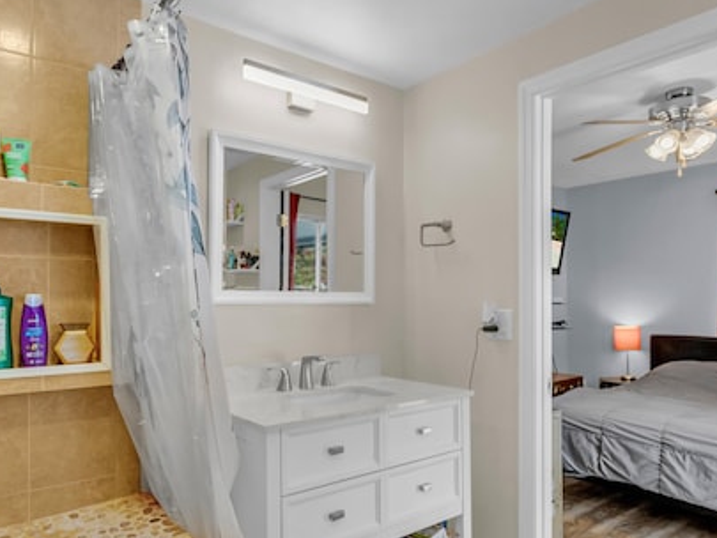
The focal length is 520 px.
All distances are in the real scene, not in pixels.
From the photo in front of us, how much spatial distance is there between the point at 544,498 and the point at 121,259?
1760 mm

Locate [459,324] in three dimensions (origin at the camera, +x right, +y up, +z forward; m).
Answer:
(0.45, -0.25, 2.33)

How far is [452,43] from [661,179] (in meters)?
3.53

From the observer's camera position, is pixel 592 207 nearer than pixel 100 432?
No

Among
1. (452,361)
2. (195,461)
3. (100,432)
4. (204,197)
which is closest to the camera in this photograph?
(195,461)

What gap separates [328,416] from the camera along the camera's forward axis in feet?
5.35

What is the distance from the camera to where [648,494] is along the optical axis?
10.7ft

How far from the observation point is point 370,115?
2495 mm

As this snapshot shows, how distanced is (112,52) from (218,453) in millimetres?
1335

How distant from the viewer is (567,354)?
17.2 feet

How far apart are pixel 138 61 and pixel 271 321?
1.09 meters

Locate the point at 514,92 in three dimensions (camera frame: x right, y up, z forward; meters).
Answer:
(0.62, 0.71, 2.16)

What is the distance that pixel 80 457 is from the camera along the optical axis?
155 centimetres

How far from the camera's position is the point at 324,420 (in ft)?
5.33

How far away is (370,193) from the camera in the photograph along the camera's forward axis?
8.08 ft

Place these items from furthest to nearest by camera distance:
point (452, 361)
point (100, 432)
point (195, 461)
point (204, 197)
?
point (452, 361), point (204, 197), point (100, 432), point (195, 461)

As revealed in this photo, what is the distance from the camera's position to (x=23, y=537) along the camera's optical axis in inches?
53.2

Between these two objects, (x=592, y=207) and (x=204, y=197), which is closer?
(x=204, y=197)

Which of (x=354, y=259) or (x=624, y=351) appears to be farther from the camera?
(x=624, y=351)

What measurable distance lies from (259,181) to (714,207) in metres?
4.12

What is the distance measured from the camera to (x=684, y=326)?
456 cm

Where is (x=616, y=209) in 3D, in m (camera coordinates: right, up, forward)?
(2.45, 0.55, 5.06)

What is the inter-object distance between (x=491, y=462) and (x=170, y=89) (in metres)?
1.84
